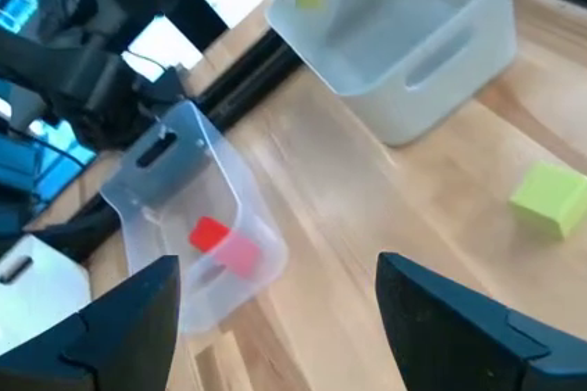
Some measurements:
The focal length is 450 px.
* **width across the yellow-green block at (554, 198):** 0.037 m
* **distance from camera to the yellow-green block at (554, 198):** 0.249 m
